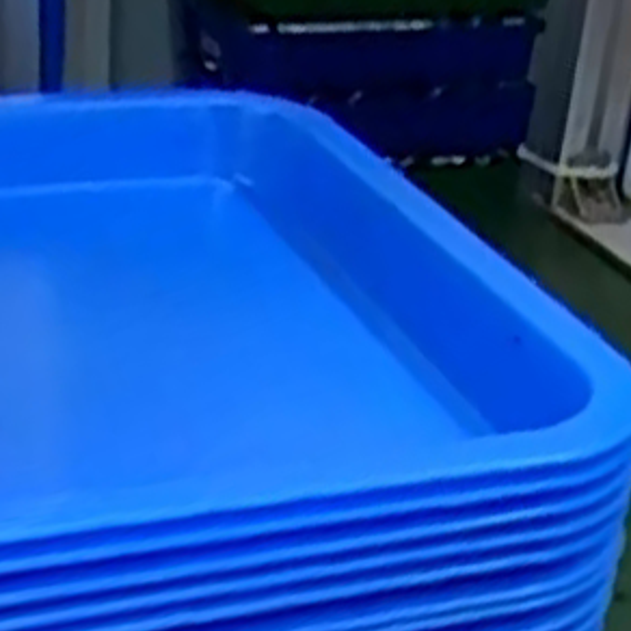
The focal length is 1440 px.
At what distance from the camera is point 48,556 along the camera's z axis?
0.966ft

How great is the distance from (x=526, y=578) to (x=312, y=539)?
0.206 ft

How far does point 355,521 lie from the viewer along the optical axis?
0.319 meters

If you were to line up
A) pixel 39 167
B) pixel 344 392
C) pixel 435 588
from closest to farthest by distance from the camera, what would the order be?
pixel 435 588
pixel 39 167
pixel 344 392

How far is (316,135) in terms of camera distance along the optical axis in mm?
558

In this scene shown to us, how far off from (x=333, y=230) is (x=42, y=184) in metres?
0.119

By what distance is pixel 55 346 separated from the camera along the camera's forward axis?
628 millimetres

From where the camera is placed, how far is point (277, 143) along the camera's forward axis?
557mm

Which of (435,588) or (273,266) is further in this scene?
(273,266)

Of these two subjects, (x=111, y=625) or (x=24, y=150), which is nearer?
(x=111, y=625)

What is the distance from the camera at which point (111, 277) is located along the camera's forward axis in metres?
0.593

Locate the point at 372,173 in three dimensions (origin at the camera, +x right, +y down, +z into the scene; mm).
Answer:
(23, -56, 583)

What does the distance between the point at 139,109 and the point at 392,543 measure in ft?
0.960

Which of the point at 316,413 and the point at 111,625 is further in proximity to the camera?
the point at 316,413

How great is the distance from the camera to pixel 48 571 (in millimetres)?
296

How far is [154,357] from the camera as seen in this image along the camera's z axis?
24.66 inches

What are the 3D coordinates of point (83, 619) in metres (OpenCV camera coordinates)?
(-0.050, 0.065, 0.306)

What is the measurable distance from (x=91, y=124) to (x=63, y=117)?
14mm

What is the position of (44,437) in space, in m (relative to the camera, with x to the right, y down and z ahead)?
(-0.125, 0.056, 0.657)

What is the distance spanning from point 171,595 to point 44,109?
0.293 meters

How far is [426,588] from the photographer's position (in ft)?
1.107

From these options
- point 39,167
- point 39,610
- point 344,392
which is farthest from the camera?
point 344,392

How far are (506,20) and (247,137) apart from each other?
1177mm
